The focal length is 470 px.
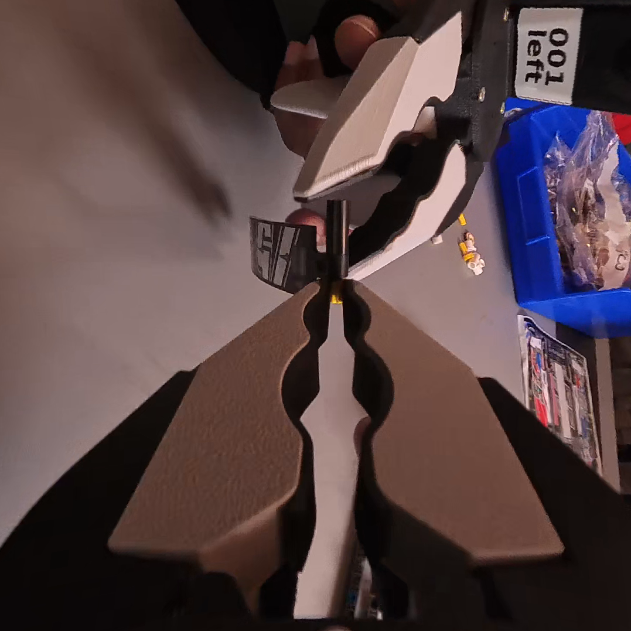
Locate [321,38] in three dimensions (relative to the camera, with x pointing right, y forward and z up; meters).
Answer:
(0.004, 0.197, 0.113)

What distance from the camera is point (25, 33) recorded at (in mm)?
199

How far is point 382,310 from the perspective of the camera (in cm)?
11.6

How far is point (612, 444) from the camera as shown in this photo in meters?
0.598

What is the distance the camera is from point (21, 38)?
0.649 feet

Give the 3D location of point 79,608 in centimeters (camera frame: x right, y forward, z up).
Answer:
(-2.8, 5.8, -3.6)

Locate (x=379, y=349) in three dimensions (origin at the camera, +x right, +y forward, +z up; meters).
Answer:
(0.015, 0.102, -0.007)

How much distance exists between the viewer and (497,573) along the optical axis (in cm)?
5.9

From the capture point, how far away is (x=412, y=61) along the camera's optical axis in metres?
0.148

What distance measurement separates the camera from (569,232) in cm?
46.1

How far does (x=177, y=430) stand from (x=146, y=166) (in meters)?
0.172

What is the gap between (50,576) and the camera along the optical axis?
0.203 ft

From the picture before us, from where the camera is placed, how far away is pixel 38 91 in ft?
0.646
